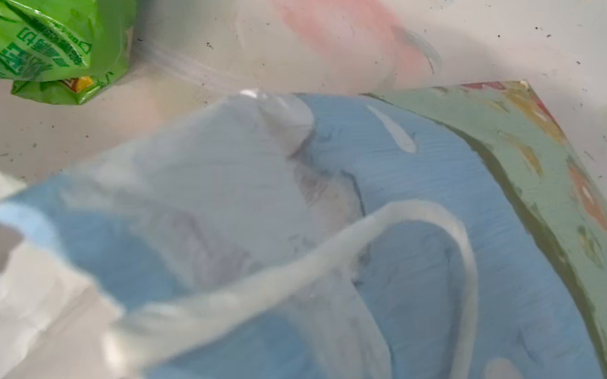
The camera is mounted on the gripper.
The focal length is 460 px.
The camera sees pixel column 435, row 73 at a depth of 37.1 centimetres.
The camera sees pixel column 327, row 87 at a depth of 37.0 centimetres.
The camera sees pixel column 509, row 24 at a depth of 38.1 centimetres.
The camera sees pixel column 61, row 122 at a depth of 37.2 centimetres.
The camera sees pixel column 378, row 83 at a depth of 37.0 centimetres.
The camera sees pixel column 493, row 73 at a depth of 36.8 centimetres.
